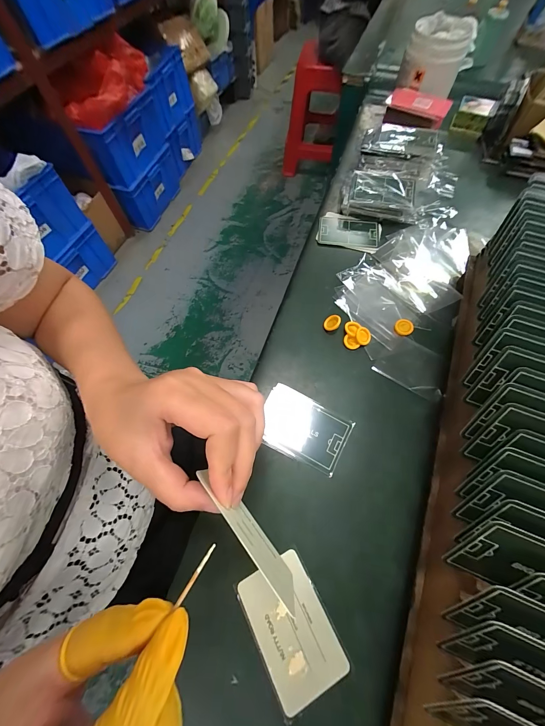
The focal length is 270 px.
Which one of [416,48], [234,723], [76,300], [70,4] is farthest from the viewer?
[70,4]

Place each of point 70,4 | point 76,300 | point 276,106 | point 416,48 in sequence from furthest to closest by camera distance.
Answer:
point 276,106, point 70,4, point 416,48, point 76,300

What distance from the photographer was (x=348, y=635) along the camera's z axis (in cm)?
20.3

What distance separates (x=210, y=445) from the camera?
0.476ft

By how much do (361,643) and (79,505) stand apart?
28.2 centimetres

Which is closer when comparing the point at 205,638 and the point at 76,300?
the point at 205,638

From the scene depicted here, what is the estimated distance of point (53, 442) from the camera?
0.208 metres

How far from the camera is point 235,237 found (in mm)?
1422

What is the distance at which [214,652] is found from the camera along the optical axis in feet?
0.663

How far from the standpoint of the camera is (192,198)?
159.2 centimetres

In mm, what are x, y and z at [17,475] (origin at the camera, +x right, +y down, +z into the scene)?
(-175, 77, 184)

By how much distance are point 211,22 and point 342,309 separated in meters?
2.424

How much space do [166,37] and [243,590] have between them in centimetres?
230.3

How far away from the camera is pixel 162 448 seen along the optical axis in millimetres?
166

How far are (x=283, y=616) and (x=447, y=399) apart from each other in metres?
0.237

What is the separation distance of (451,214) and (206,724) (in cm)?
59.6

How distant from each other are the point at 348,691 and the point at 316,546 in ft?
0.289

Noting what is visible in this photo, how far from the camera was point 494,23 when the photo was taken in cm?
49.0

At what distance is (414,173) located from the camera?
39.5 cm

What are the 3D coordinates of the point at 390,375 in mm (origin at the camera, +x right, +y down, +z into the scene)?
(130, 14, 294)

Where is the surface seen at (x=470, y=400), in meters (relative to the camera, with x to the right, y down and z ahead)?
(0.153, 0.029, 0.208)

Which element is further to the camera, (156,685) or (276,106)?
(276,106)

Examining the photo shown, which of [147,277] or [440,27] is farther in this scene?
[147,277]
